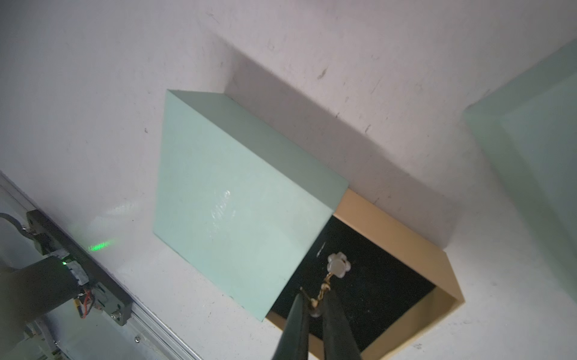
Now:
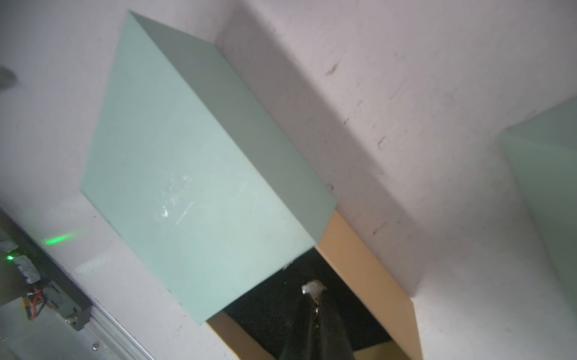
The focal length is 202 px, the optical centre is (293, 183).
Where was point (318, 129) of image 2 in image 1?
[315, 124]
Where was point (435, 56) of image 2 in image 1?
[403, 55]
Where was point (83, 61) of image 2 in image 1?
[121, 89]
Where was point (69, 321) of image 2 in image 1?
[115, 317]
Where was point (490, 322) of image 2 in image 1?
[479, 277]
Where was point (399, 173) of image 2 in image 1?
[385, 153]
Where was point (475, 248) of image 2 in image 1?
[457, 211]
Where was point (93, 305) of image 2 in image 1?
[133, 302]
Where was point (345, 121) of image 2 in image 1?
[337, 115]
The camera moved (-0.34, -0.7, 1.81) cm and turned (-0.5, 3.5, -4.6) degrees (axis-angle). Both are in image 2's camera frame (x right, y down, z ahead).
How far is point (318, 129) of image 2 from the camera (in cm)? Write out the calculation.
Match in image 1: (315, 124)
Lens distortion: small
Without the rotation = (315, 124) rotated by (0.5, -3.5, 4.6) degrees = (307, 124)
Disparity in x = 307 - 318 = -11 px
Pixels from centre = 307 - 293 = 14 px
Depth = (focal length * move right - pixels from centre * move ahead) / disparity = (202 * (-0.34) - 14 * 1.81) / (-11) = (-68.68 - 25.34) / (-11) = -94.02 / (-11) = 8.5 cm
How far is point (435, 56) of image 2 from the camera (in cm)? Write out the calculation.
Match in image 1: (403, 55)
Lens distortion: small, but non-square pixels can throw off triangulation
Depth by eye ≈ 6.8 cm
